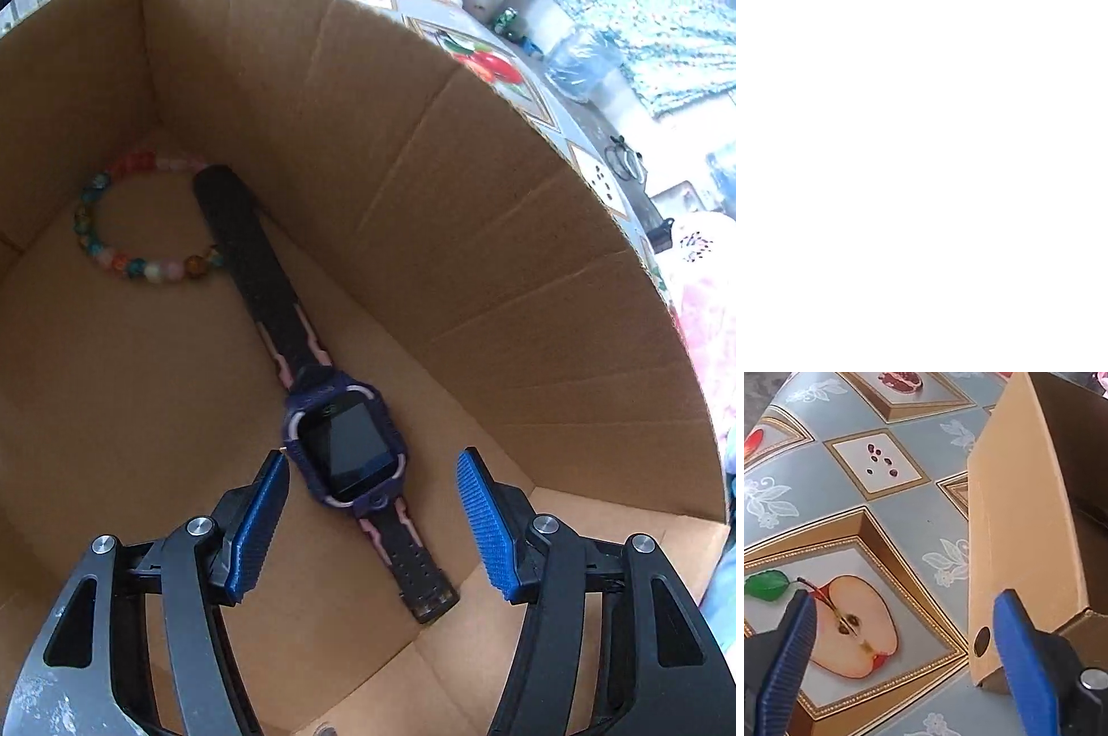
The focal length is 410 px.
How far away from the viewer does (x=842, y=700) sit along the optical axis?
21.5cm

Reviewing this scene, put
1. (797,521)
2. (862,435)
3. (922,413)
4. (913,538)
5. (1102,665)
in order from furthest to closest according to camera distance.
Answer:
(922,413)
(862,435)
(913,538)
(797,521)
(1102,665)

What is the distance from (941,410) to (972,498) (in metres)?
0.130

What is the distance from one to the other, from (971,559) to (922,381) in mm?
237

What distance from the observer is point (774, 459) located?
0.963 ft

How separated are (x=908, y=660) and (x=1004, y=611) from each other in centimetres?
14.5

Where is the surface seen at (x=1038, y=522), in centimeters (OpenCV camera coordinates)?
(6.2, -1.7, 21.8)

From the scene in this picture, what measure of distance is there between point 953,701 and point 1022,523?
0.379 ft

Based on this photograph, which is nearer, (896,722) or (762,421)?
(896,722)

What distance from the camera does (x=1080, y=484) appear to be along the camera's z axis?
390 millimetres

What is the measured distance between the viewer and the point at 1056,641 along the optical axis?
0.096 metres

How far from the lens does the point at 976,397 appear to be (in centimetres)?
45.0

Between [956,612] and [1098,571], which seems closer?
[956,612]

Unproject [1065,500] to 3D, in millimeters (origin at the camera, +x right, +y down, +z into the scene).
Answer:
(71, -26, 197)

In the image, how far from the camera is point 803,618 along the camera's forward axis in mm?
107

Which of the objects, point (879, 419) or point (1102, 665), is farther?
point (879, 419)

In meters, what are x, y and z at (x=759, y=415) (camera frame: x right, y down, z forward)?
(-0.442, -0.360, 0.966)

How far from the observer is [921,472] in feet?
1.116

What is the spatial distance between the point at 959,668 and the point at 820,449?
197 millimetres

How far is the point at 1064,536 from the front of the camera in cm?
18.9

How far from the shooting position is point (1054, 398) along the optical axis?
313 millimetres

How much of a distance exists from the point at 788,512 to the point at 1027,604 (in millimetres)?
168

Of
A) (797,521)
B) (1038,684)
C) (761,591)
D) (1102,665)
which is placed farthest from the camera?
(797,521)
